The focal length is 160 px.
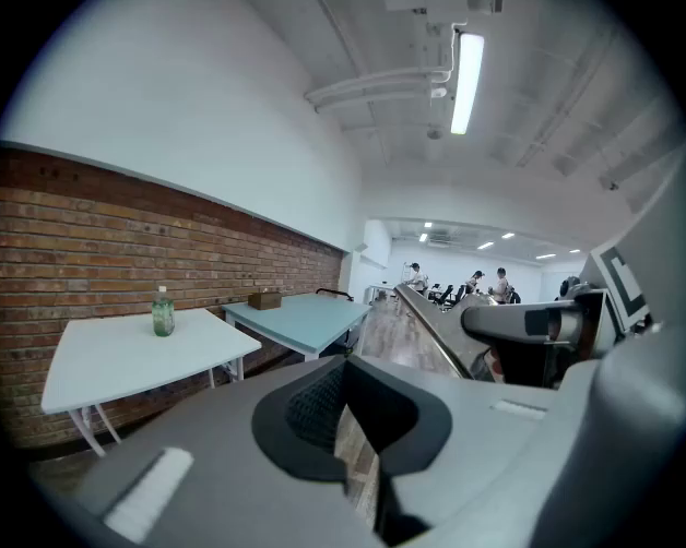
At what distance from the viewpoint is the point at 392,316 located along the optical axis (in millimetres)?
4299

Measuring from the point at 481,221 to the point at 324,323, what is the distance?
2.709 metres

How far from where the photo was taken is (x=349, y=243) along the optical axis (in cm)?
262.4

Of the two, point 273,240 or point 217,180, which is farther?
point 273,240

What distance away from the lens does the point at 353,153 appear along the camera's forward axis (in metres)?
2.279

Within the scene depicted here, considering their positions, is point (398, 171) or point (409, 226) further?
point (409, 226)

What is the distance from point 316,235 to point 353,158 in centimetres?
162.6

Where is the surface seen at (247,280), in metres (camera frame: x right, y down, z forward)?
(-0.726, 0.046, 1.145)

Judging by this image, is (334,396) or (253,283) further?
(253,283)

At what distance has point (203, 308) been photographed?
83.6 centimetres

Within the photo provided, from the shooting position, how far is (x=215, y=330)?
62.5 centimetres

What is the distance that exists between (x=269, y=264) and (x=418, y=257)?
581.9 centimetres

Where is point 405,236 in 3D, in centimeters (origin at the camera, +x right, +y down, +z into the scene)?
(236.0, -142.0, 587.9)

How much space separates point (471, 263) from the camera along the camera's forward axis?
205.81 inches

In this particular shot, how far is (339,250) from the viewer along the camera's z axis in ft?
8.687

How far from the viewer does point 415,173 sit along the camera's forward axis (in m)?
2.421

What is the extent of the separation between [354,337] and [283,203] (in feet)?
6.003

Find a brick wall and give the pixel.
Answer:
(94, 237)
